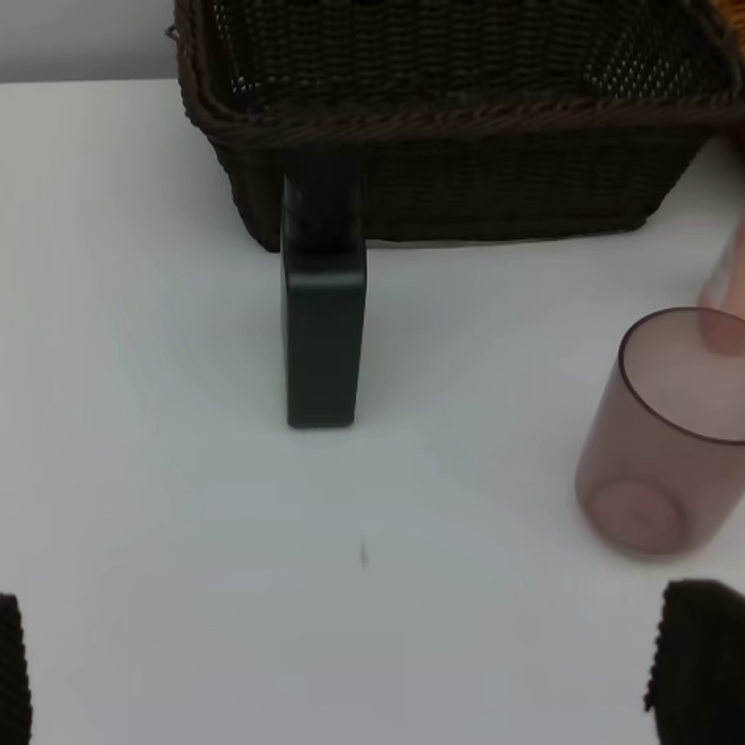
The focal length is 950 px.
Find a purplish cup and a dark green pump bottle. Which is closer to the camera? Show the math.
Purplish cup: pixel (692, 433), depth ≈ 35.1 cm
Dark green pump bottle: pixel (325, 323), depth ≈ 40.2 cm
Comparison: 35.1 < 40.2
Closer: purplish cup
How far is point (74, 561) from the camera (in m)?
0.415
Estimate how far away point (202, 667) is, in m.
0.387
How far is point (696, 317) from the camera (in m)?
0.384
